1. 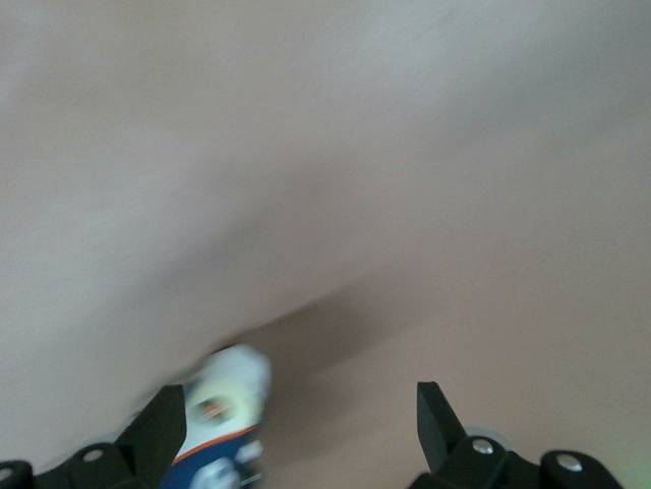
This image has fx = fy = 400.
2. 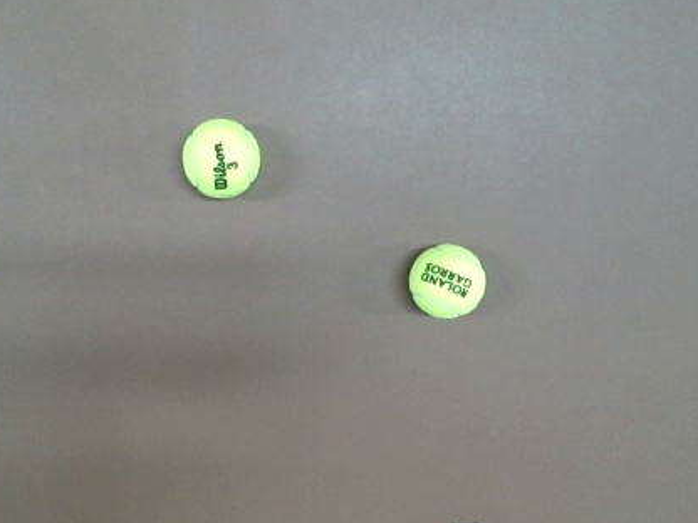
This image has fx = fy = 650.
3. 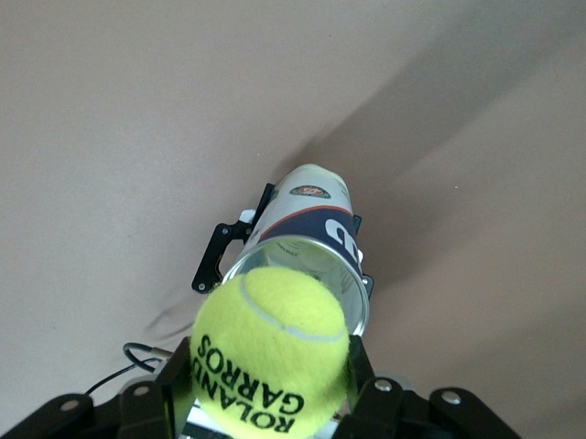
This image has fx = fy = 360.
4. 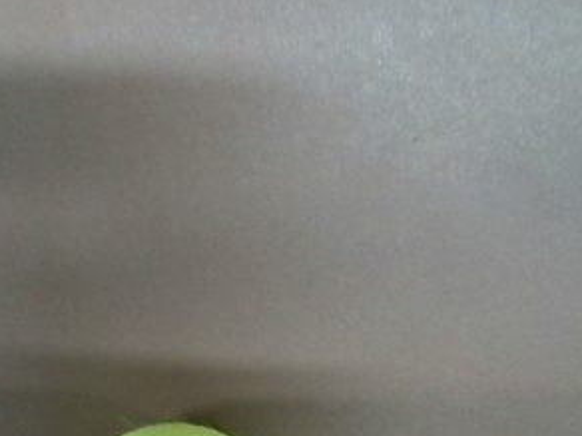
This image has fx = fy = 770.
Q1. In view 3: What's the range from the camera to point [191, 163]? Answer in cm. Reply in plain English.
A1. The estimated depth of point [191, 163] from the camera is 36.7 centimeters.

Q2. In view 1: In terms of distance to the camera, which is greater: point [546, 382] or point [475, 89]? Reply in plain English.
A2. Given point [546, 382] and point [475, 89], the farther one from the lens is point [546, 382].

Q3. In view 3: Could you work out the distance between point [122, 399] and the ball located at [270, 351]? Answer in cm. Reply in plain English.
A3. Measured in 3D, the distance from point [122, 399] to the ball located at [270, 351] is 4.7 centimeters.

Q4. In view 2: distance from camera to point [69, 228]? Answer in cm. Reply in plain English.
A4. Point [69, 228] sits 60.9 centimeters from the camera.

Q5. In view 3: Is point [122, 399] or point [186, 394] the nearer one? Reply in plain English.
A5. Between point [186, 394] and point [122, 399], the nearer to the camera turns out to be point [122, 399].

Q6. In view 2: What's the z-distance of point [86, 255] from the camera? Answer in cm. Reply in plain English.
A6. Point [86, 255] has a depth from the camera of 61.4 centimeters.

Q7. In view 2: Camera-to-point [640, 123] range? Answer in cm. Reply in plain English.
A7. The distance from the camera to point [640, 123] is 62.3 centimeters.

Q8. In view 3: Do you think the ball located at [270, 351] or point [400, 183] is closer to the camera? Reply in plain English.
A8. Comparing the ball located at [270, 351] and point [400, 183], the smaller distance from the camera belongs to the ball located at [270, 351].

